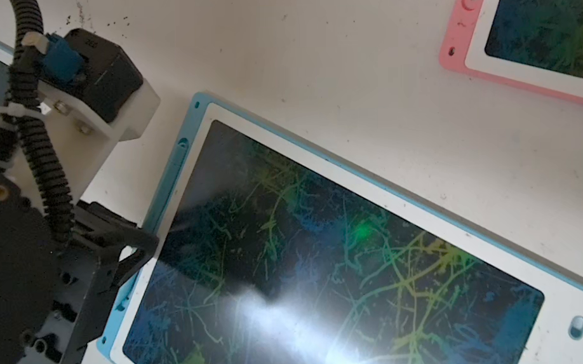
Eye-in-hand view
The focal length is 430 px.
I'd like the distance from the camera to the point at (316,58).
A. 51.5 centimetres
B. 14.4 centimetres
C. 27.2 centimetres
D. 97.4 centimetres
C.

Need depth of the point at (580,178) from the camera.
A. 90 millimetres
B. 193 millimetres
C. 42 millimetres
B.

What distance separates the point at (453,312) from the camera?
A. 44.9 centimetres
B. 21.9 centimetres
B.

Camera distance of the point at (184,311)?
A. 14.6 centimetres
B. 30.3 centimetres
B.

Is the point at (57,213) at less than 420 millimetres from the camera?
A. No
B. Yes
B.

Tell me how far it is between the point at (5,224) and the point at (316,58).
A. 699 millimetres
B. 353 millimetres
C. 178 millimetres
C.

